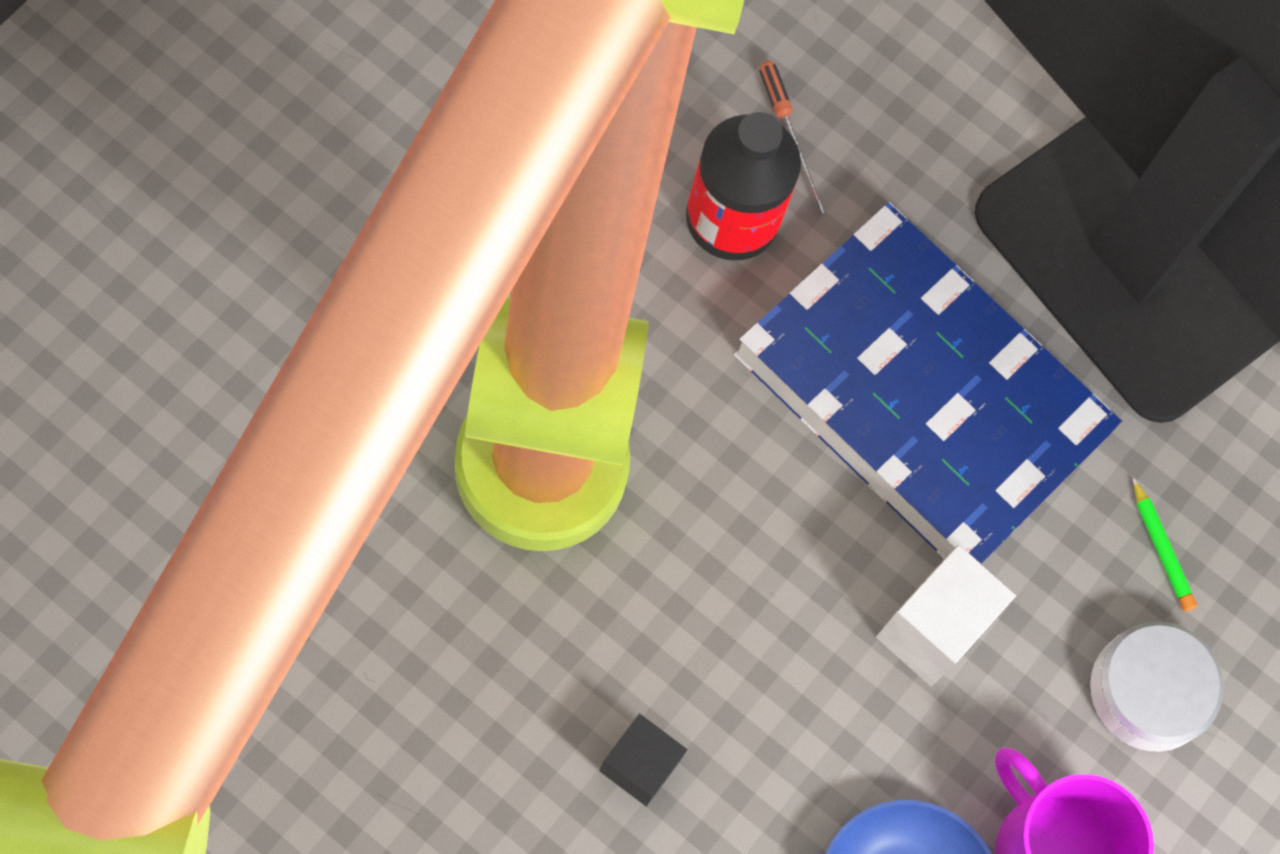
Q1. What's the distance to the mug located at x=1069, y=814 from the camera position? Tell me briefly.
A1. The camera is 1.54 m from the mug located at x=1069, y=814.

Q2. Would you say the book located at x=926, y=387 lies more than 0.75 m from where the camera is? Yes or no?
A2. Yes

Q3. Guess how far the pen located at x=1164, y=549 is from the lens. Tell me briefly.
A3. Roughly 1.60 m.

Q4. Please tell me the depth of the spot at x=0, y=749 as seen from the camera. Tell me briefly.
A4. Around 1.49 m.

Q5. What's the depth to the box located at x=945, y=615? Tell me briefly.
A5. 1.50 m.

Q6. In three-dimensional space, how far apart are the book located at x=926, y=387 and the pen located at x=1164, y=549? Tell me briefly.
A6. About 0.20 m.

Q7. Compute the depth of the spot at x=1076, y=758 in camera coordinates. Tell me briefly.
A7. It's about 1.55 m away.

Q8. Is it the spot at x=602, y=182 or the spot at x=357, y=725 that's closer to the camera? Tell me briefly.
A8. Looks like the spot at x=602, y=182.

